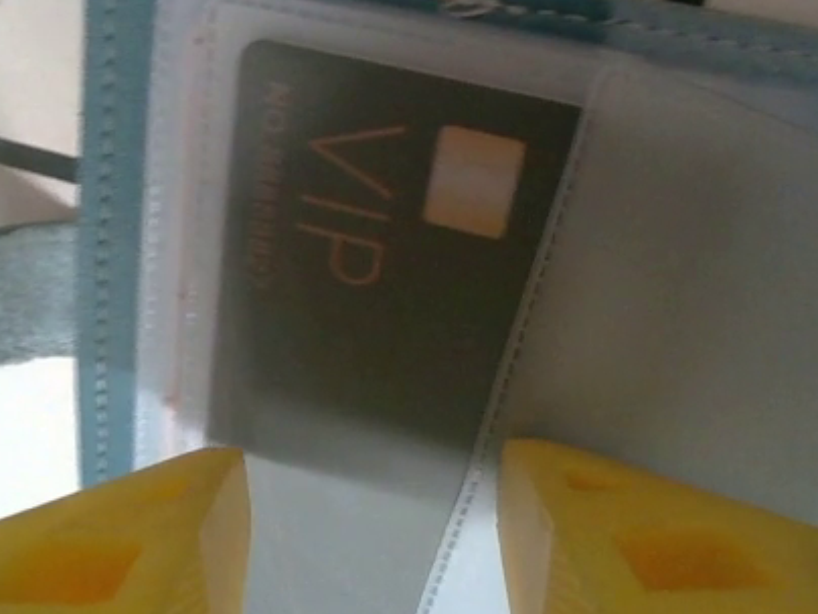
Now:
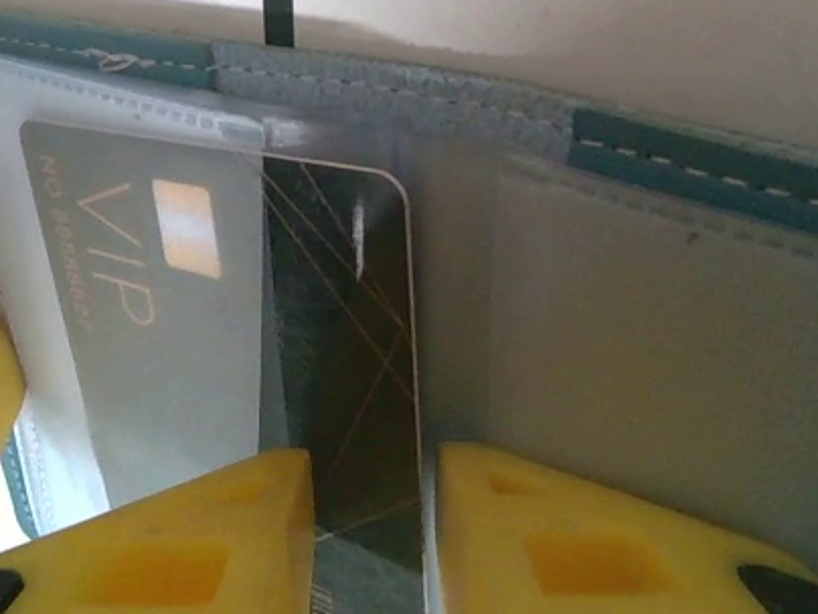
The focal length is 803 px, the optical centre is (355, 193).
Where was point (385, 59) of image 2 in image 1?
out of view
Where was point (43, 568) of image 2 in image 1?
on the gripper
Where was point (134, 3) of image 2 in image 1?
out of view
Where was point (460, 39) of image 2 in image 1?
out of view
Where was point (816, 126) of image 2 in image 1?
out of view
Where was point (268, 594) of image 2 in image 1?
on the gripper
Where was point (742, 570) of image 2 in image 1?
on the gripper
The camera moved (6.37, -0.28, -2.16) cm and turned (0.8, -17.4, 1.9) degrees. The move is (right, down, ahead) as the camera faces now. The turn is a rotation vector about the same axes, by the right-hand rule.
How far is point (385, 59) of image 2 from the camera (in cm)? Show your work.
In image 1: out of view, so can't triangulate
Depth by eye ≈ 8.3 cm
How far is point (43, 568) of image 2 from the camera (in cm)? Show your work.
In image 1: it moves with the camera, so can't triangulate
Depth by eye ≈ 6.5 cm
